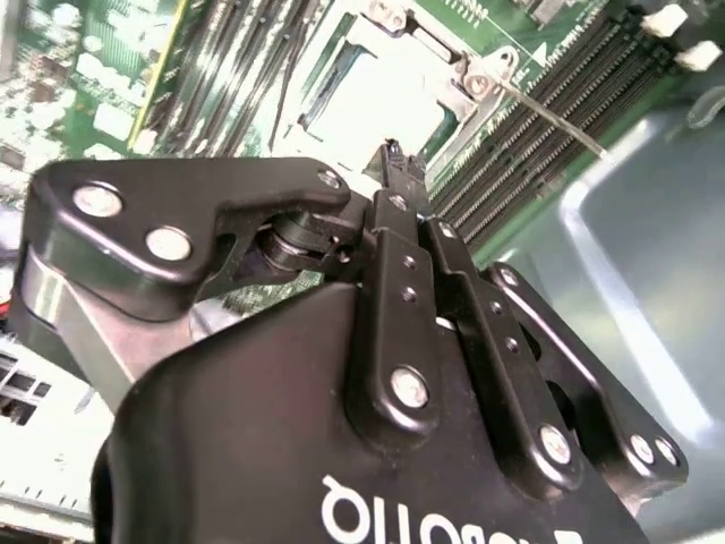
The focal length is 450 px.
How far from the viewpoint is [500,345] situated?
0.295ft

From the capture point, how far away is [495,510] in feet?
0.221

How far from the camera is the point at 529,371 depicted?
88 mm

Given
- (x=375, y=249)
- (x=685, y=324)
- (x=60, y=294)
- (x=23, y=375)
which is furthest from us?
(x=23, y=375)

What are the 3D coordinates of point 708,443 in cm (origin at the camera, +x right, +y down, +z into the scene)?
(9.1, 4.5, 11.6)

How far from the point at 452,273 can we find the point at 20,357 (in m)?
0.249

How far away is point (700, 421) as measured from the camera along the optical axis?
0.396 feet

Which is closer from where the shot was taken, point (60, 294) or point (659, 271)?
point (60, 294)

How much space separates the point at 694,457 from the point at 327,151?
0.533 ft

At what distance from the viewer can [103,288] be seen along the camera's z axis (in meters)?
0.071

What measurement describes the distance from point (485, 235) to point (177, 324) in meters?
0.177

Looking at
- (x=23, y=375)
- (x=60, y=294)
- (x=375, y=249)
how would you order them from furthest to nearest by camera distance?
(x=23, y=375), (x=375, y=249), (x=60, y=294)

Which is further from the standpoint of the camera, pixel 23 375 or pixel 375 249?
pixel 23 375

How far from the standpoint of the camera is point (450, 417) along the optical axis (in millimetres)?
78

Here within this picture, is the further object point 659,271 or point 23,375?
point 23,375

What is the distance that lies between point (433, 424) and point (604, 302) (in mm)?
126

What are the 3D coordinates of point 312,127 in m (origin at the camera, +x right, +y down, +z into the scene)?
(-0.020, -0.060, 0.188)

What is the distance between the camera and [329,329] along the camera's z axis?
81mm

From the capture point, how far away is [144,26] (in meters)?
0.172

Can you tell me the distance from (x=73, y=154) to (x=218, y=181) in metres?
0.157

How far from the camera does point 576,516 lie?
74 millimetres

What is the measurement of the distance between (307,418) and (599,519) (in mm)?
55

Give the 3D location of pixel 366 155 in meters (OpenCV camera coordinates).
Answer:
(0.003, -0.049, 0.194)
